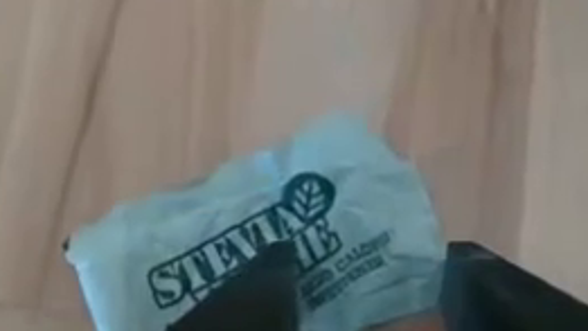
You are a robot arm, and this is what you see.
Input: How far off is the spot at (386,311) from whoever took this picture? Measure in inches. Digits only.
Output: 3.9
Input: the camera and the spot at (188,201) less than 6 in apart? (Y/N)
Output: Y
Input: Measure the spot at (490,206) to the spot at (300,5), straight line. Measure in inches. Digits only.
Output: 1.7
